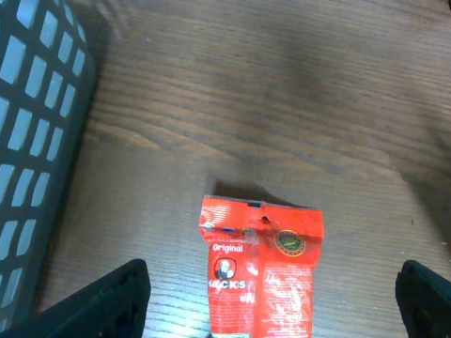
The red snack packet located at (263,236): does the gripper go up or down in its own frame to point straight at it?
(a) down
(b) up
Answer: a
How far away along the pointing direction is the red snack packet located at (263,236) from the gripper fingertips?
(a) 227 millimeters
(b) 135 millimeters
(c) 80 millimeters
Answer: b
